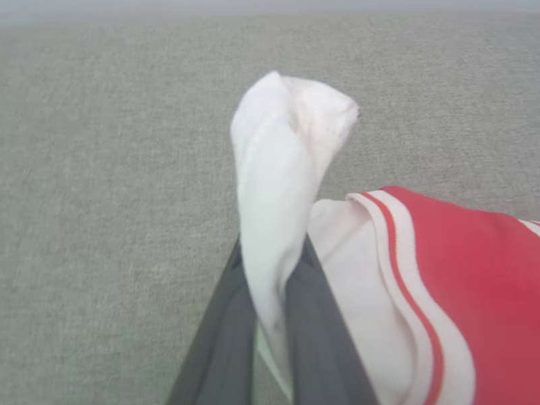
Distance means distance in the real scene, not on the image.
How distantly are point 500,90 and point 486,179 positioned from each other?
0.085 m

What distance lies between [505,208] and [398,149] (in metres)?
0.071

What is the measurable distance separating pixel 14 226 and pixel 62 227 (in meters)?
0.027

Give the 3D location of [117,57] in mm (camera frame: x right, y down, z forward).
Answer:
(-114, -109, 246)

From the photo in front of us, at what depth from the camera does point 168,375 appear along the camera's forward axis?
0.496ft

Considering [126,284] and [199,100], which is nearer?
[126,284]

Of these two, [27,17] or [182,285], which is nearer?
[182,285]

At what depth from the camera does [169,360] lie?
6.04 inches

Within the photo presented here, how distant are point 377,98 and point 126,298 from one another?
195 millimetres

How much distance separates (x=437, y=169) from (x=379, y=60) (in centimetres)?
10.0

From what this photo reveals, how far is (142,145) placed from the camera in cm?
20.4

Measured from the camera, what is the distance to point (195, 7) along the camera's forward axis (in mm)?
409

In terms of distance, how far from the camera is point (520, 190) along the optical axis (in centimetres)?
18.7

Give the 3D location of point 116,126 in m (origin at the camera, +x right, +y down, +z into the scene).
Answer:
(-0.098, -0.049, 0.212)

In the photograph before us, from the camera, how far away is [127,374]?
0.498 ft

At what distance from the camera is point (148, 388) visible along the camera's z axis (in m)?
0.150

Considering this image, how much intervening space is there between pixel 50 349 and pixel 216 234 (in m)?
0.092

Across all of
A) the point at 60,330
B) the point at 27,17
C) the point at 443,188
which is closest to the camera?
the point at 60,330

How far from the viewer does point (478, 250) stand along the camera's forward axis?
16.2 cm

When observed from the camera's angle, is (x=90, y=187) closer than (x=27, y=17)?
Yes

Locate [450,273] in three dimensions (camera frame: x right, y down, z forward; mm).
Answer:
(86, 34, 152)

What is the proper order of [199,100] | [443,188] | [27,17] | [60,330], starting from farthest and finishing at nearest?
[27,17]
[199,100]
[443,188]
[60,330]

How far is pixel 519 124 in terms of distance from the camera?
0.686 feet
